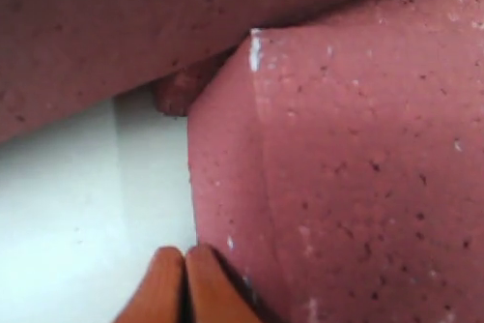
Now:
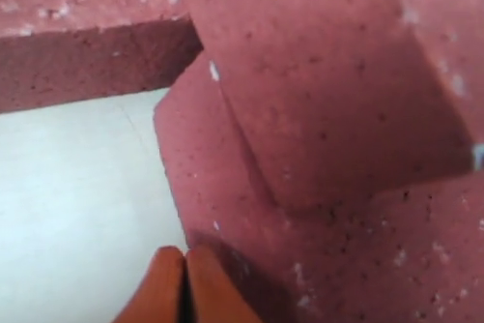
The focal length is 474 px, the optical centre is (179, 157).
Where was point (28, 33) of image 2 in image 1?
moved
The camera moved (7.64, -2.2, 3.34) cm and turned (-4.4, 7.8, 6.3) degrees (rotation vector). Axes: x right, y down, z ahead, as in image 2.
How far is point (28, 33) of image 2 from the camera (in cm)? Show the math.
Same point in image 1: it moved, so can't triangulate
Depth by eye ≈ 9.0 cm
